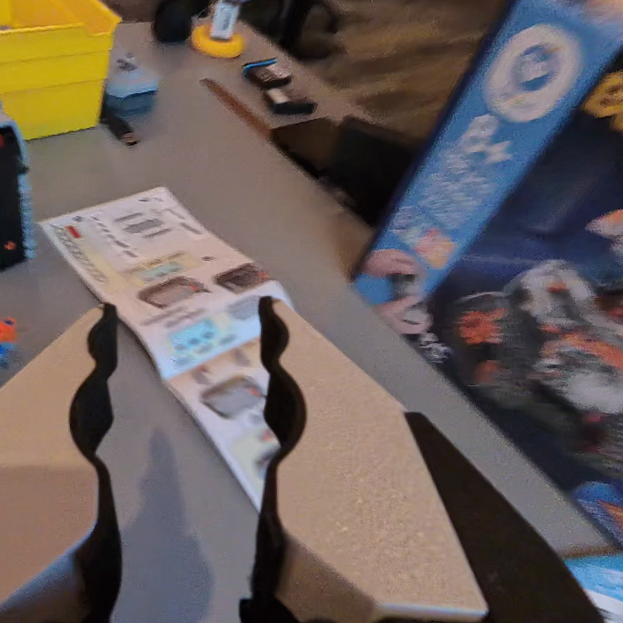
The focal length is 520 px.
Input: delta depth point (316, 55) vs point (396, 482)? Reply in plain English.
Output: By about 104 in.
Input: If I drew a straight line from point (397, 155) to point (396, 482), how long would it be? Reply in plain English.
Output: My estimate is 20 in.
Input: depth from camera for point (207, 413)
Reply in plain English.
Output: It's 12 in away.
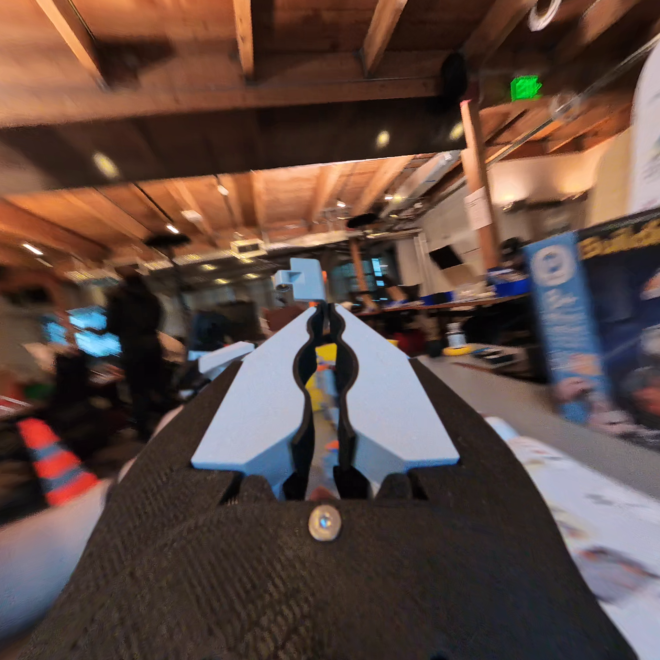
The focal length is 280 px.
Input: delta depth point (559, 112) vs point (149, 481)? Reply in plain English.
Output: By about 135 in.
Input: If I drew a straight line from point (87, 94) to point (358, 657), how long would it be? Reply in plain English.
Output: My estimate is 149 in.
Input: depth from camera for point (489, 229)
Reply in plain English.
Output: It's 130 in away.
